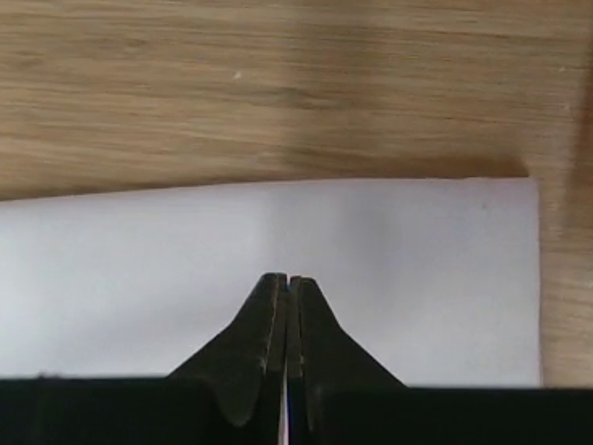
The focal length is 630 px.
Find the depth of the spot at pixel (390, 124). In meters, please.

about 0.173m

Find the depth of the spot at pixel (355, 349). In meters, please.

about 0.098m

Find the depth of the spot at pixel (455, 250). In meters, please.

about 0.178m

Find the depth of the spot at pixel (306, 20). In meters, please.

about 0.170m

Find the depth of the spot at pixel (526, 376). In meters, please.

about 0.183m

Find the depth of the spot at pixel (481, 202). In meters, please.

about 0.173m

